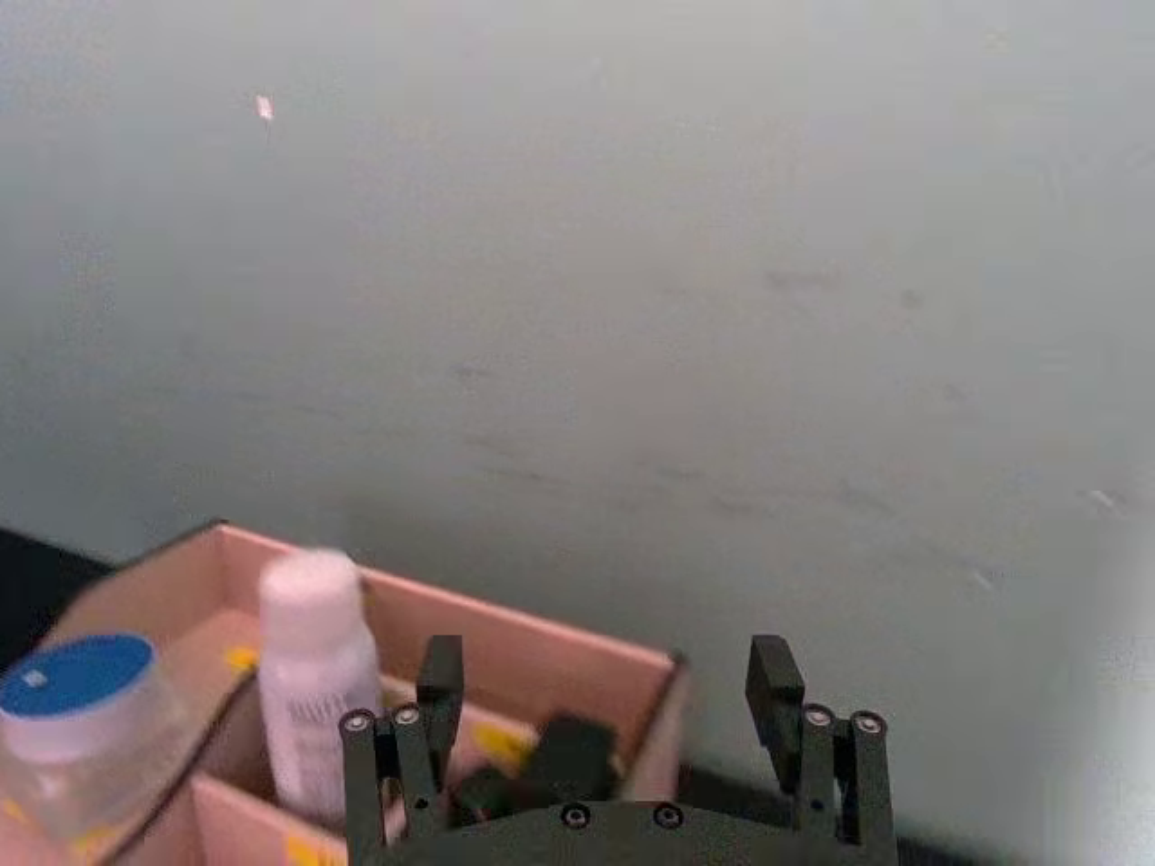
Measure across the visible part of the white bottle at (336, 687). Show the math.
Actual size ≈ 4.3 cm
Edges: (260, 695), (380, 683)
Apparent size = sqrt((380 - 260)^2 + (695 - 683)^2) = 121 px
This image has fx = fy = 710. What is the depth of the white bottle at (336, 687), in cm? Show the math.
Distance from the camera = focal length * actual size / apparent size = 710 * 4.3 / 121 = 25.2 cm
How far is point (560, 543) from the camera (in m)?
0.423
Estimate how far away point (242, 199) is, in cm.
43.2
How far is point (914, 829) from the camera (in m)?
0.392
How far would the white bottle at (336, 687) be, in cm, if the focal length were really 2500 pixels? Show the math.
Distance from the camera = focal length * actual size / apparent size = 2500 * 4.3 / 121 = 88.8 cm
